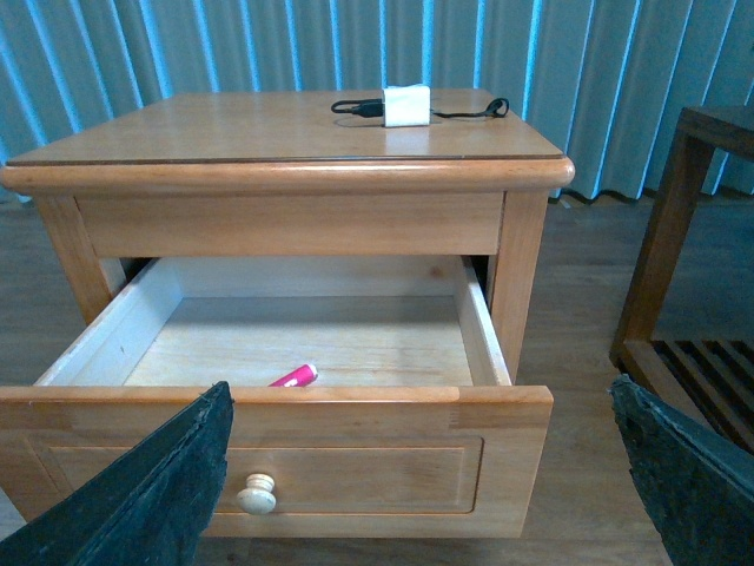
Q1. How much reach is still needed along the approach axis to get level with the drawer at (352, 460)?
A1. Close to 5 inches.

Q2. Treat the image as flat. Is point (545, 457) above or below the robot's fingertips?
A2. Point (545, 457) appears below the robot's fingertips in the image.

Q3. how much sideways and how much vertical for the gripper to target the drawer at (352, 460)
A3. Slide 1 inch left and 7 inches down.

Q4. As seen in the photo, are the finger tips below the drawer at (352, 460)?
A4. No.

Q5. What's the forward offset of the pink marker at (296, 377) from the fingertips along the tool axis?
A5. 10 inches along the approach axis.

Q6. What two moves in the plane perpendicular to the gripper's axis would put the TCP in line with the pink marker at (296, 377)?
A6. To line the gripper up with the pink marker at (296, 377) in its own frame, it should move 3 inches left and 8 inches down.

